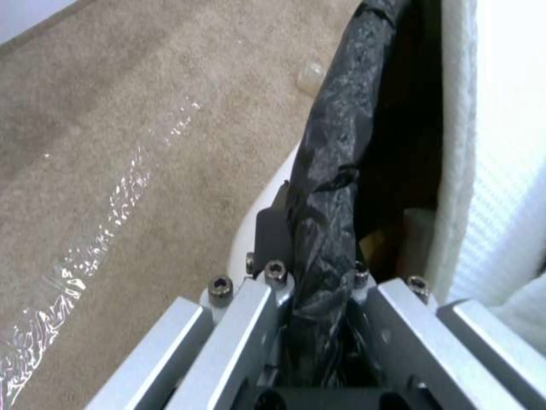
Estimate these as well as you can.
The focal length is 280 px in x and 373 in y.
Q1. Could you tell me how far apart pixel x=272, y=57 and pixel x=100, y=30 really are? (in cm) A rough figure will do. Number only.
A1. 35

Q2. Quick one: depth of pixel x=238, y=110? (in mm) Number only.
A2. 562

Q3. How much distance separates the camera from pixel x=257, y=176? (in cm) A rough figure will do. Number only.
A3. 52

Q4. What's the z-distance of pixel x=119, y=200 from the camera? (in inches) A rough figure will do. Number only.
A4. 16

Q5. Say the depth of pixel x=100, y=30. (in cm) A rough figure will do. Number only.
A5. 51

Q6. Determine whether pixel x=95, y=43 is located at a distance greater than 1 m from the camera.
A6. no

